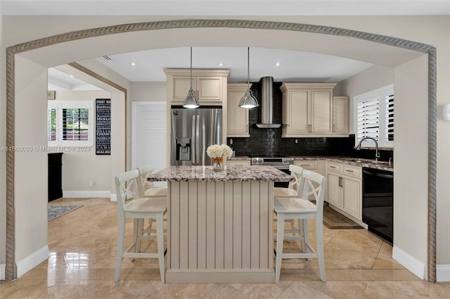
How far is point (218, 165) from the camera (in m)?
2.521
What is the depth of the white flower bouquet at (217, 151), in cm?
248.2
